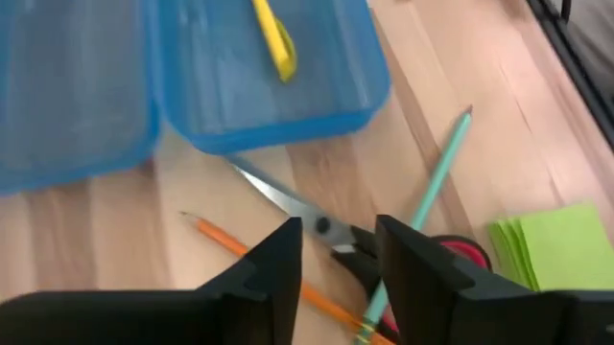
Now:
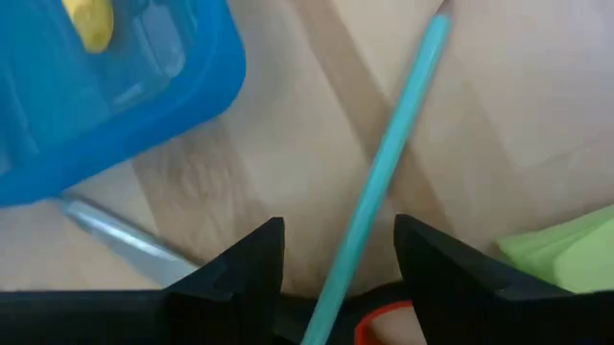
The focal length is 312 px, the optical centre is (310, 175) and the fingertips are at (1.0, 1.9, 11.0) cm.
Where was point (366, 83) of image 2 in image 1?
[429, 137]
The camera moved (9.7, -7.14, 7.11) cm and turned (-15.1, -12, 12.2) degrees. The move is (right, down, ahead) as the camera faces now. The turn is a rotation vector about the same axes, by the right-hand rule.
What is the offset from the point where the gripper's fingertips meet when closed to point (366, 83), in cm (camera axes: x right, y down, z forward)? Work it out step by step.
Match in image 1: (429, 137)
Lens distortion: small
Without the rotation = (429, 137) rotated by (15.1, 12, -12.2) degrees = (503, 1)
Parallax in x = 503 - 366 = 137 px
Pixels from centre = 503 - 310 = 193 px
Depth = (focal length * move right - pixels from centre * move ahead) / parallax = (312 * 9.7 - 193 * 7.11) / 137 = (3026.4 - 1372.23) / 137 = 1654.17 / 137 = 12.1 cm
Right of the camera = (x - centre x) * depth / focal length = (366 - 310) * 12.1 / 312 = 2.2 cm
Down from the camera = (y - centre y) * depth / focal length = (83 - 175) * 12.1 / 312 = -3.6 cm
From the fingertips = (right, down, depth) - fingertips = (2.2, -3.6, 12.1) - (1.0, 1.9, 11.0) = (1.2, -5.5, 1.1) cm
Between the fingers? no
